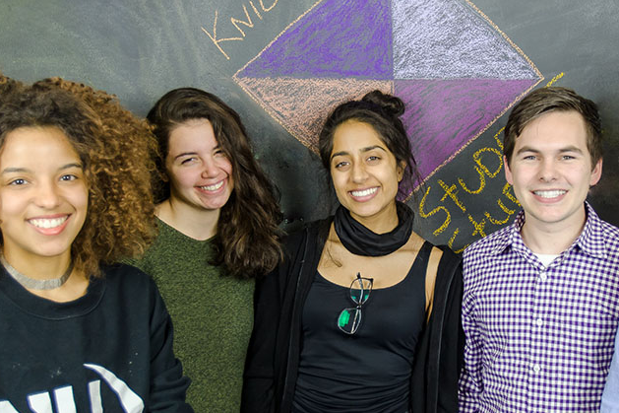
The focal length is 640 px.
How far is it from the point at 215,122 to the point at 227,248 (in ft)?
1.08

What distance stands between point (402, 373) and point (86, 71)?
1.31 m

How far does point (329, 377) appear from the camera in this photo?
160cm

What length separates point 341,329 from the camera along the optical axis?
1.60 m

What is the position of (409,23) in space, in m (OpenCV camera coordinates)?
(0.29, -0.53, 1.87)

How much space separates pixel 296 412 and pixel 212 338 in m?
0.28

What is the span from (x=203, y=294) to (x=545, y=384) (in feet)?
2.80

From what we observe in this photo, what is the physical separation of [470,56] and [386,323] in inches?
32.6

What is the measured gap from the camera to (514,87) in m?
1.84

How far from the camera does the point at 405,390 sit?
1600 millimetres

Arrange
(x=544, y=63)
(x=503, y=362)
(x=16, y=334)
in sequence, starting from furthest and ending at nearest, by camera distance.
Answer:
(x=544, y=63) → (x=503, y=362) → (x=16, y=334)

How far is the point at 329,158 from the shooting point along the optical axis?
1741mm

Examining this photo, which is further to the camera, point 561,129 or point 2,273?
point 561,129

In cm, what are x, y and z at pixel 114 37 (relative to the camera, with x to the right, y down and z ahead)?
(-58, -51, 202)

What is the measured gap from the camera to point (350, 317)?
1.59 m

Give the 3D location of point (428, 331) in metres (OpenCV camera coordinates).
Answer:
(0.29, 0.31, 1.56)

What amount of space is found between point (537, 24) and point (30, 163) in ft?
4.52

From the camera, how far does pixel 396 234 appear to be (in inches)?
64.2

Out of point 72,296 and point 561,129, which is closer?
point 72,296

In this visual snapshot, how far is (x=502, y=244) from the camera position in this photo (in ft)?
5.10

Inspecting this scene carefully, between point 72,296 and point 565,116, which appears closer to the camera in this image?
point 72,296

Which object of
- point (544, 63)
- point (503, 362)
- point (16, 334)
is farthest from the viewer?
point (544, 63)

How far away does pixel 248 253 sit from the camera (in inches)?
65.9
